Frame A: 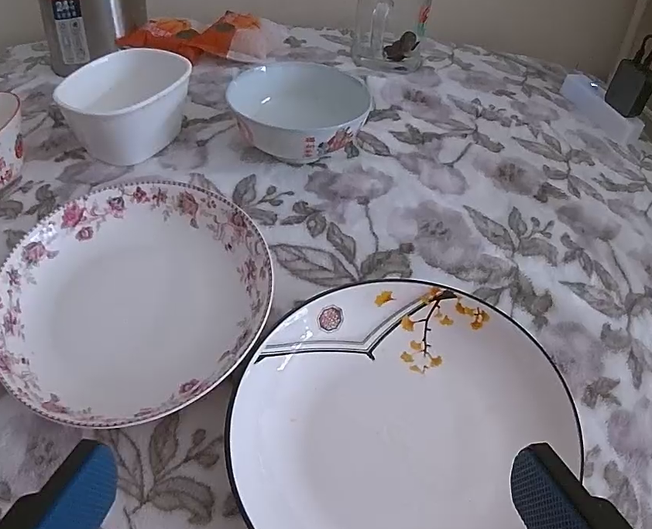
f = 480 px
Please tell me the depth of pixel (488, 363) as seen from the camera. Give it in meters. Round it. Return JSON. {"estimate_m": 0.26}
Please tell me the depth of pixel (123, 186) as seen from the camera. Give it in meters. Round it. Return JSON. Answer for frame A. {"estimate_m": 0.31}
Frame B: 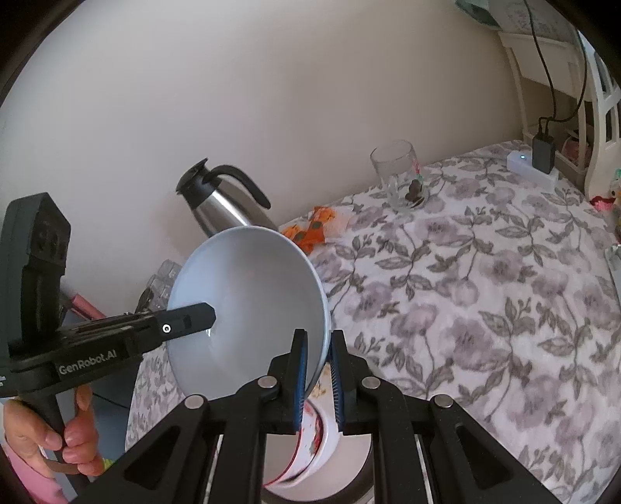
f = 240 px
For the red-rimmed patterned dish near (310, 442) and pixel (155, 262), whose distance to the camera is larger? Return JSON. {"estimate": "pixel (155, 262)"}
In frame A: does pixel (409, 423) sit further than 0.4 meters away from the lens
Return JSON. {"estimate": false}
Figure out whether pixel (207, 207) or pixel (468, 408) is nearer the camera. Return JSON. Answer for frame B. {"estimate": "pixel (468, 408)"}
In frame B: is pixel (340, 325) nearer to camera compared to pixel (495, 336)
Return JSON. {"estimate": false}
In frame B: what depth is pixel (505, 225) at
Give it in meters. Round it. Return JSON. {"estimate_m": 0.29}
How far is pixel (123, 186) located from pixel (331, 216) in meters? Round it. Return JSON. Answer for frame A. {"estimate_m": 0.15}
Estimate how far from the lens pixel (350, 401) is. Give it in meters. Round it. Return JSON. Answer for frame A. {"estimate_m": 0.25}
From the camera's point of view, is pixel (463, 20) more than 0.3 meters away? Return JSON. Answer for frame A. {"estimate": true}
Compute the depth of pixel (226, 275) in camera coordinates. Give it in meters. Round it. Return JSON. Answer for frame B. {"estimate_m": 0.16}
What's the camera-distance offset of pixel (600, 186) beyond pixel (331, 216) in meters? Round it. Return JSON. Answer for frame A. {"estimate_m": 0.07}
